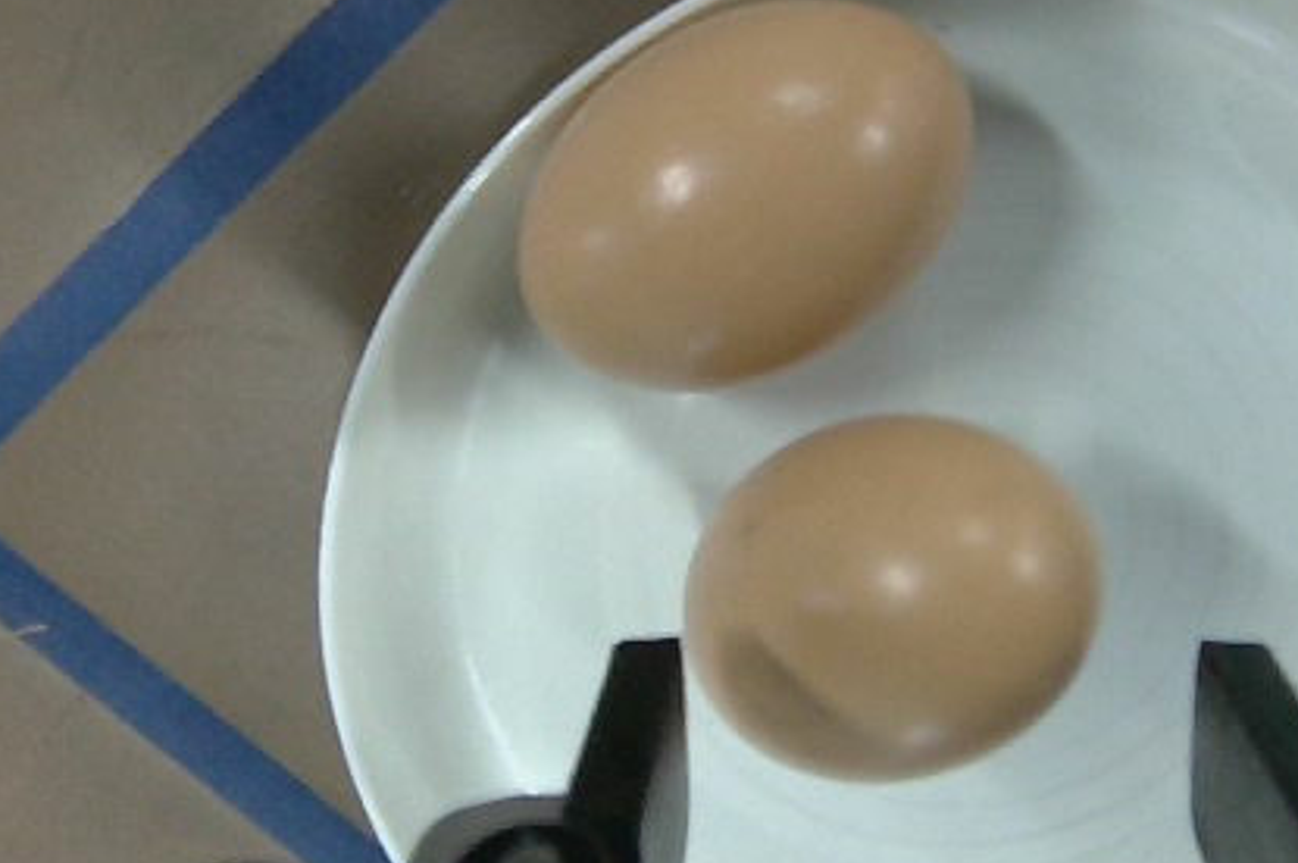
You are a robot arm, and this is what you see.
- How broad is the egg at pixel (758, 179)?
- 0.040 meters
- What is the length of the egg at pixel (758, 179) at its widest or tallest, whichever is longer?
- 0.058 meters
- Say the depth of the white plate.
- 0.205 meters
- Could you work out the distance between the white plate at pixel (1271, 273) and the egg at pixel (758, 179)?
- 0.085 meters
- How far back from the lens is the egg at pixel (758, 179)?
- 0.160 meters
